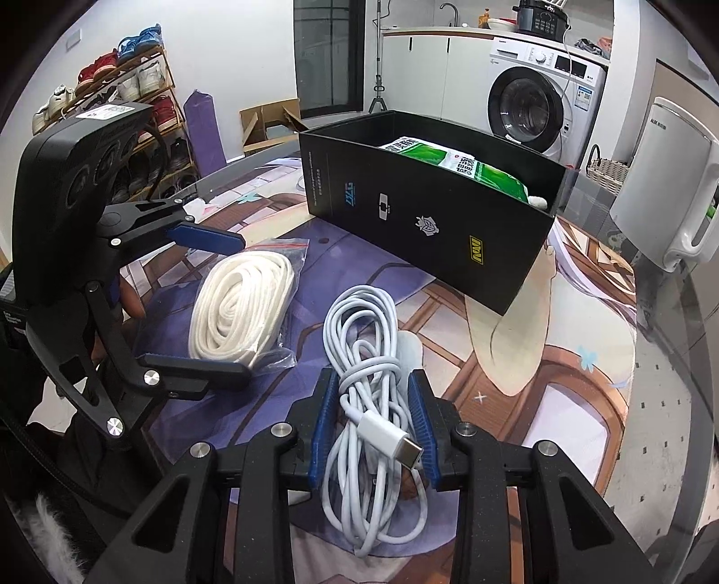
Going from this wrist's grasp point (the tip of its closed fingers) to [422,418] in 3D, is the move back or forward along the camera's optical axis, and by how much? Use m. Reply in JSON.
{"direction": "back", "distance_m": 0.043}

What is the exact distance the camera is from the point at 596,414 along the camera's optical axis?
0.114 metres

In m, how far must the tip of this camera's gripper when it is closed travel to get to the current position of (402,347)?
0.028

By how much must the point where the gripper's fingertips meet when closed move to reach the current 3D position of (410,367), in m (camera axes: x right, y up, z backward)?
(0.018, 0.008, -0.008)

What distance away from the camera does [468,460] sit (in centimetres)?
6.8

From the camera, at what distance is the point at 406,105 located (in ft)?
5.622

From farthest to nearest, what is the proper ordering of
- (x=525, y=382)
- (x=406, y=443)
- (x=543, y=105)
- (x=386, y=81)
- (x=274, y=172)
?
(x=386, y=81) > (x=543, y=105) > (x=274, y=172) > (x=525, y=382) > (x=406, y=443)

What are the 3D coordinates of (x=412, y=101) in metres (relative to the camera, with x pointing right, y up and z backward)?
(0.302, 1.601, -1.639)

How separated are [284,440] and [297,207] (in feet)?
0.693

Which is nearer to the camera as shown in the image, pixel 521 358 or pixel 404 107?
pixel 521 358

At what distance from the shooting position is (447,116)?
1.461m

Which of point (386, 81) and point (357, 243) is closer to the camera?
point (357, 243)

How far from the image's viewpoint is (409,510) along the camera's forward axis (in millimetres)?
94

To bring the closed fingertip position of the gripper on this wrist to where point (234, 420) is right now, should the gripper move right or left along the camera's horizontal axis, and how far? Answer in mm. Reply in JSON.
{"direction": "left", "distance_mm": 70}

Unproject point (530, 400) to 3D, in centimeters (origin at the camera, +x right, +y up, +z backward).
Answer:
(8.4, -4.8, -12.4)

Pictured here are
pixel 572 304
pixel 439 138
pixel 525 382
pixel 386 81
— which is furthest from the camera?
pixel 386 81

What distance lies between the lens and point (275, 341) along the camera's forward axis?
0.140m

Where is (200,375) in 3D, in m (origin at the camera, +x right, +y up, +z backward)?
(-0.077, -0.029, -0.104)

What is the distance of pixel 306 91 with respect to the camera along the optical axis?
1.647 meters

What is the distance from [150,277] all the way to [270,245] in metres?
0.114

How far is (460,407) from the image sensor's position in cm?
12.4

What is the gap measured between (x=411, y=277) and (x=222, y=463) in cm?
14.9

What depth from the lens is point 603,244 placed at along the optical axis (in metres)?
0.222

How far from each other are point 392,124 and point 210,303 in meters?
0.228

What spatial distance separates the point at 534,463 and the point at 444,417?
0.035 m

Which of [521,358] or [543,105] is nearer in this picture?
[521,358]

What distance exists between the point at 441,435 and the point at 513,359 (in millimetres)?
86
